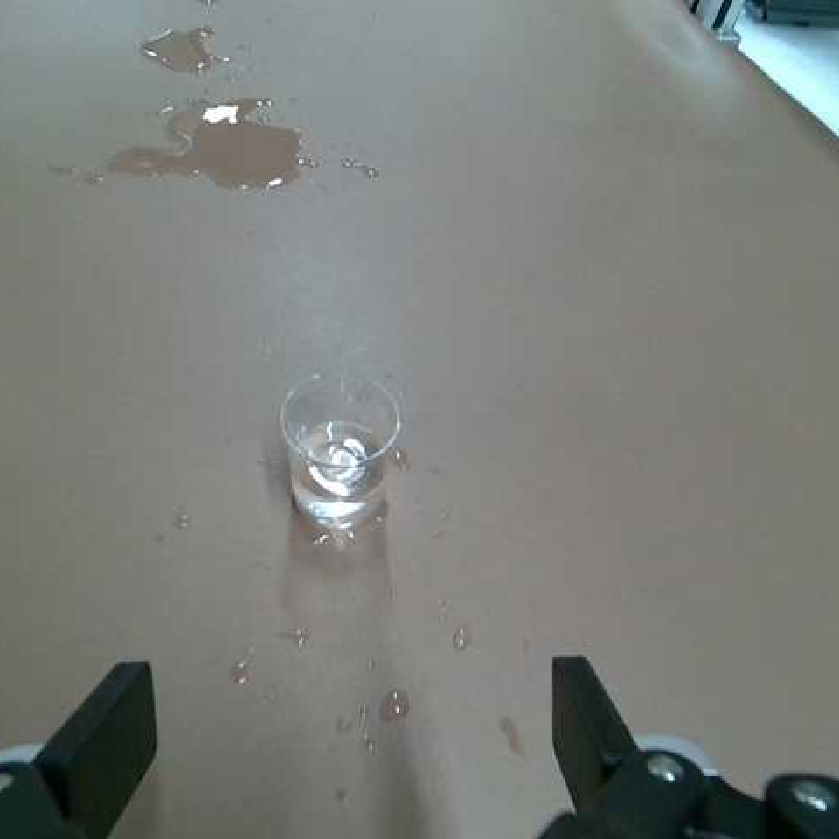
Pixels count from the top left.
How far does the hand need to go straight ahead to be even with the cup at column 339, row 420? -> around 7.9 inches
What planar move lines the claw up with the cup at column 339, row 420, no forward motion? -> left 0.8 inches; up 1.5 inches
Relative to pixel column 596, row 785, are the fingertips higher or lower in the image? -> higher
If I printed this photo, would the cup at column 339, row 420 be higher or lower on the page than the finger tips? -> higher
